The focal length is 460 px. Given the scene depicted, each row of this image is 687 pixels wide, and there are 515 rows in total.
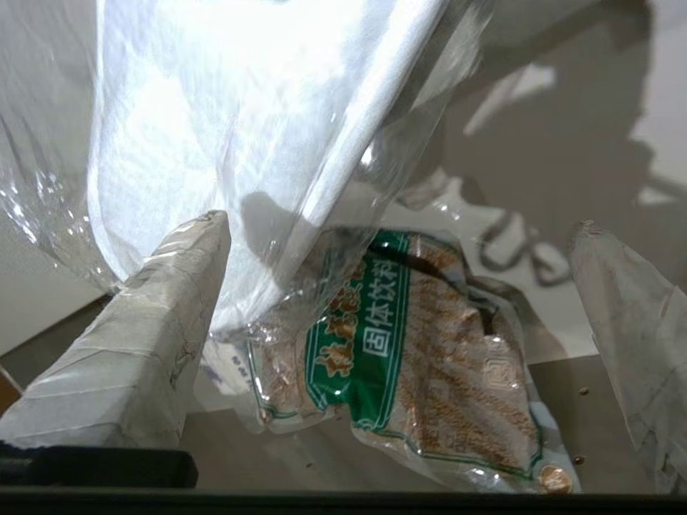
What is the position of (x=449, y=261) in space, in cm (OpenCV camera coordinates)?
(8.6, 0.3, 37.5)

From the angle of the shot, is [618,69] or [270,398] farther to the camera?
[270,398]

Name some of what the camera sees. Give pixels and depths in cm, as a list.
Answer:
- green label (371, 357): 32.2 cm

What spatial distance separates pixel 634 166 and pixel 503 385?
170 mm

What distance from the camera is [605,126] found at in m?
0.29

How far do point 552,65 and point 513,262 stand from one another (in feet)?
0.48

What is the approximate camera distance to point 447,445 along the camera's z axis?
1.024ft

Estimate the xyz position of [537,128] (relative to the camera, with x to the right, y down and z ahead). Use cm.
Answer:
(13.3, -8.9, 31.4)

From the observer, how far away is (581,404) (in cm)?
33.7

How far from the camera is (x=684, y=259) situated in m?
0.31

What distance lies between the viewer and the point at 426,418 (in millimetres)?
320

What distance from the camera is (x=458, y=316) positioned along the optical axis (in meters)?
0.34

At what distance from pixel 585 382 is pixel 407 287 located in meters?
0.16

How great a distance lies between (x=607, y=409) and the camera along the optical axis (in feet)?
1.06

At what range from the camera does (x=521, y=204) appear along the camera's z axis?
1.125ft

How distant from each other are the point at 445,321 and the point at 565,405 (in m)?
0.11

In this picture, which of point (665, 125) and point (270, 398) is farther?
point (270, 398)
